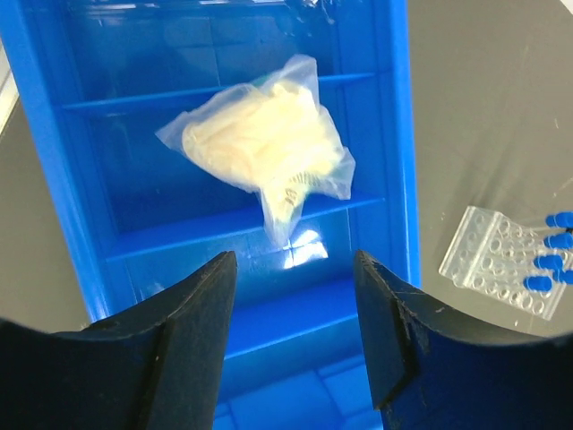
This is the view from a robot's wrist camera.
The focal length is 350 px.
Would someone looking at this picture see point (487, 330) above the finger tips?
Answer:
no
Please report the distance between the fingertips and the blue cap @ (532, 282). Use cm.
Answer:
approximately 24.0 centimeters
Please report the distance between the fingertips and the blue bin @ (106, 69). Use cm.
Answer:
approximately 18.2 centimeters
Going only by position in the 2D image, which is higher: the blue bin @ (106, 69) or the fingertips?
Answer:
the blue bin @ (106, 69)
